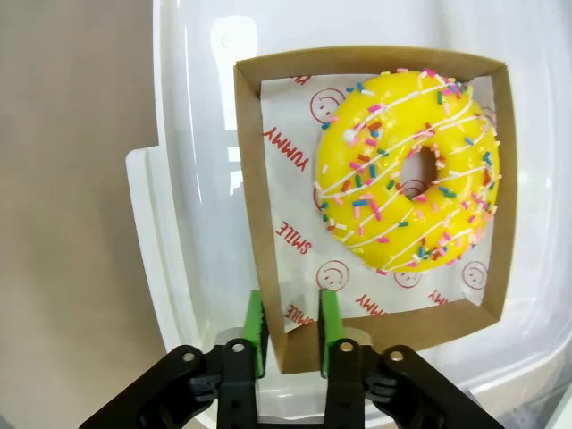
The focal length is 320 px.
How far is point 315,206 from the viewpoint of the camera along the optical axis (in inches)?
6.22

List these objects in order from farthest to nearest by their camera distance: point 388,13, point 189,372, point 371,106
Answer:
point 388,13, point 371,106, point 189,372

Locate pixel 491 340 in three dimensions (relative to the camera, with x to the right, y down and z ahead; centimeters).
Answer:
(15.1, 8.8, 19.5)

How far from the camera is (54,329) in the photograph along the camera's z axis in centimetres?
17.5

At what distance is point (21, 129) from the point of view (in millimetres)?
142

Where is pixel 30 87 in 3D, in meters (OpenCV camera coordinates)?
(-0.152, -0.080, 0.136)

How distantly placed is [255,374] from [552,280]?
24.0 cm

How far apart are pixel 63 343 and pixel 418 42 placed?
291 mm

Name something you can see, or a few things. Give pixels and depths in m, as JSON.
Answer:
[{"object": "yellow sprinkled donut", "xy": [409, 174], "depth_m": 0.156}, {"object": "cardboard tray", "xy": [254, 179], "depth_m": 0.135}]

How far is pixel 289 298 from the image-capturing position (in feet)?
0.554

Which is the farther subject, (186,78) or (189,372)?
(186,78)

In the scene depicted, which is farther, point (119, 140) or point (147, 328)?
point (147, 328)

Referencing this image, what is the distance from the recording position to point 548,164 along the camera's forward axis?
0.546ft

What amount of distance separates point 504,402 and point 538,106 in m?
0.268

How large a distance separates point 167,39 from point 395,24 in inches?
4.49

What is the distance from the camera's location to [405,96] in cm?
11.7

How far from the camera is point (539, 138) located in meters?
0.162

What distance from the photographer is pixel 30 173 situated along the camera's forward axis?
14.9cm
